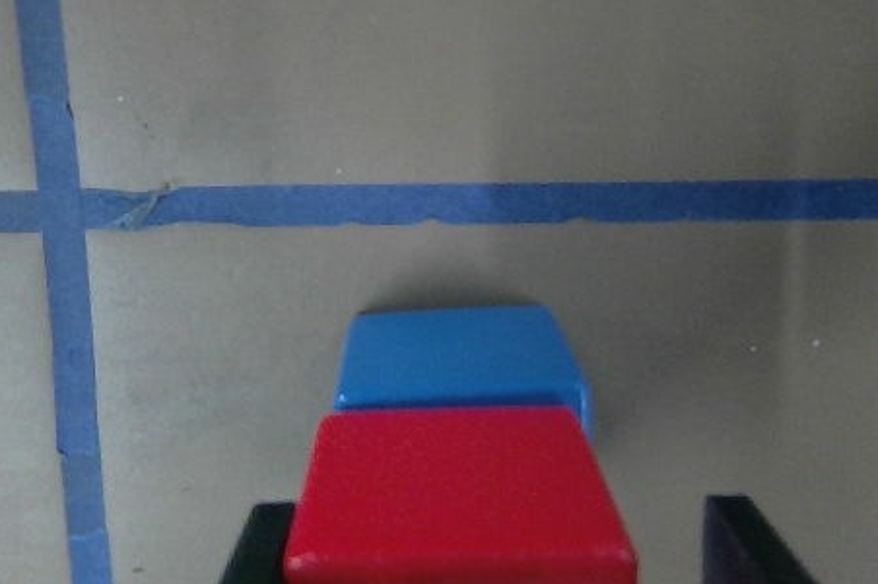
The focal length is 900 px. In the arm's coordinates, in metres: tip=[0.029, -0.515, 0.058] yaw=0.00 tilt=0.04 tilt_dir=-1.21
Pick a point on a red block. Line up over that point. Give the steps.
Red block: at (459, 551)
Spot straight below the gripper: (497, 538)
Gap right in the image ≈ -0.008 m
Gap up in the image ≈ 0.013 m
Image right, in the arm's axes = (cos(yaw), sin(yaw)) = (cos(0.00), sin(0.00)) = (1.000, 0.000)
Image up, in the arm's axes = (-sin(yaw), cos(yaw)) = (0.000, 1.000)
Move = gap right × image right + gap up × image up = -0.008 × (1.000, 0.000) + 0.013 × (0.000, 1.000) = (-0.008, 0.013) m
Target = tip + move = (0.029, -0.515) + (-0.008, 0.013) = (0.021, -0.502) m
Length of the move = √((-0.008)² + 0.013²) = 0.015 m
Lined up before the move (within 0.02 m)? 0.015 < 0.02, so yes
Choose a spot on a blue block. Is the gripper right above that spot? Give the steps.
Blue block: at (472, 357)
Spot straight below the gripper: (497, 538)
Gap right in the image ≈ -0.002 m
Gap up in the image ≈ 0.023 m
Image right, in the arm's axes = (cos(yaw), sin(yaw)) = (cos(0.00), sin(0.00)) = (1.000, 0.000)
Image up, in the arm's axes = (-sin(yaw), cos(yaw)) = (0.000, 1.000)
Move = gap right × image right + gap up × image up = -0.002 × (1.000, 0.000) + 0.023 × (0.000, 1.000) = (-0.002, 0.023) m
Target = tip + move = (0.029, -0.515) + (-0.002, 0.023) = (0.027, -0.492) m
Length of the move = √((-0.002)² + 0.023²) = 0.023 m
Lined up (within 0.02 m)? 0.023 ≥ 0.02, so no
